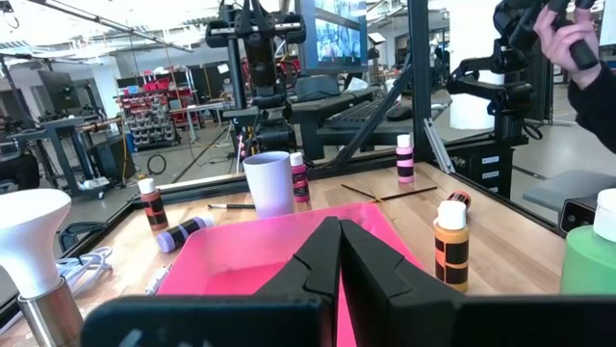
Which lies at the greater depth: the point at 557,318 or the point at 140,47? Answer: the point at 140,47
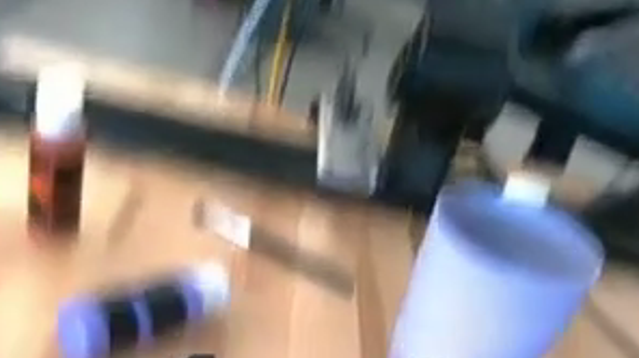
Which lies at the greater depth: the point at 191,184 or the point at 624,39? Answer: the point at 624,39
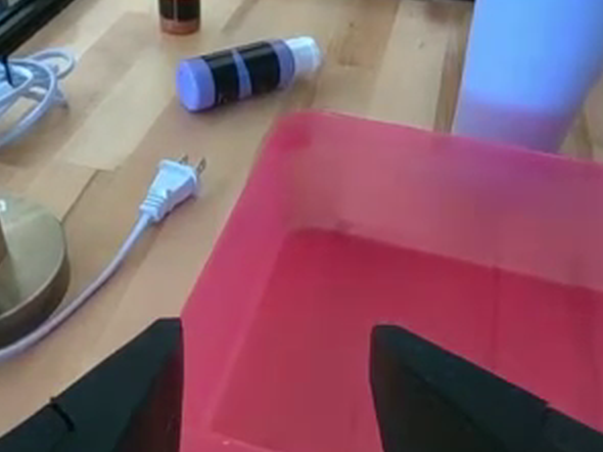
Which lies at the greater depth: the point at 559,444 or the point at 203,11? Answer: the point at 203,11
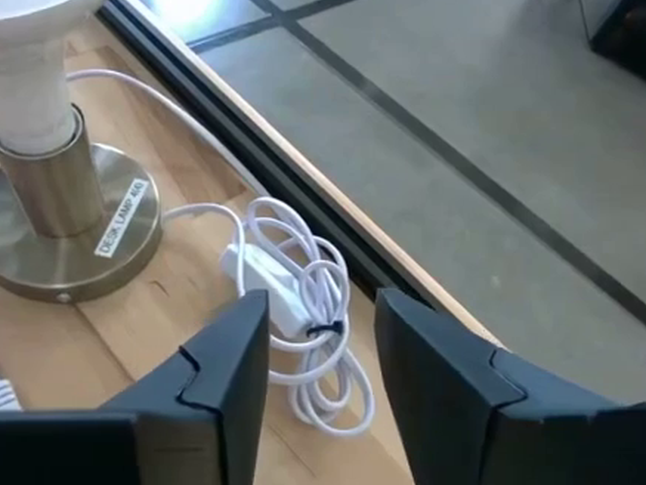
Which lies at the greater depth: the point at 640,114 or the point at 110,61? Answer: the point at 640,114
